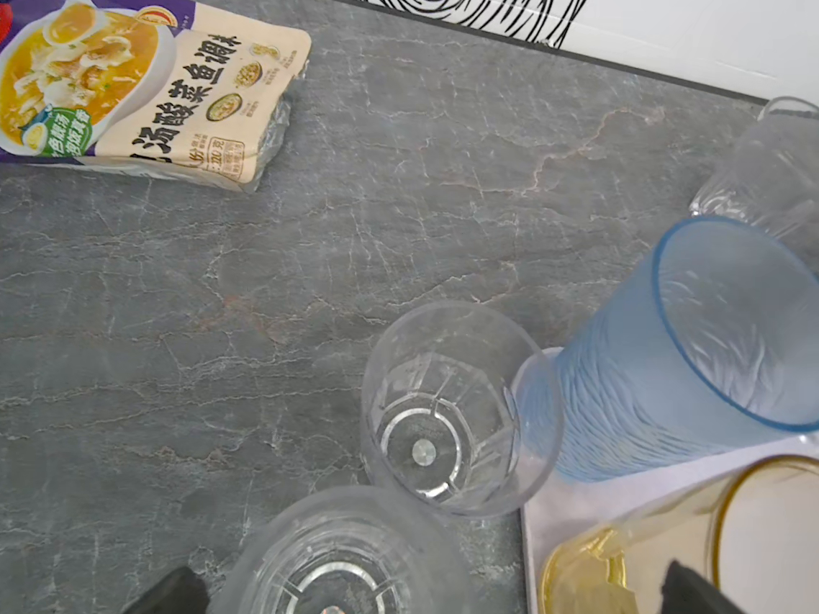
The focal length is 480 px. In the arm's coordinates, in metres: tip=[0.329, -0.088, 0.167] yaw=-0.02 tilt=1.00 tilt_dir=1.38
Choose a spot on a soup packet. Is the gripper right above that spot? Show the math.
Soup packet: at (57, 66)
Going straight down, the gripper lands at: (350, 590)
Error right in the picture ≈ -0.203 m
Error up in the picture ≈ 0.265 m
Picture right, in the arm's axes = (cos(yaw), sin(yaw)) = (cos(-0.02), sin(-0.02)) = (1.000, -0.020)
Picture up, in the arm's axes = (-sin(yaw), cos(yaw)) = (0.020, 1.000)
Move = error right · picture right + error up · picture up = -0.203 · (1.000, -0.020) + 0.265 · (0.020, 1.000) = (-0.198, 0.269) m
New position = tip + move = (0.329, -0.088) + (-0.198, 0.269) = (0.131, 0.181) m
Length of the move = √((-0.198)² + 0.269²) = 0.334 m
Lined up (within 0.02 m)? 0.334 ≥ 0.02, so no
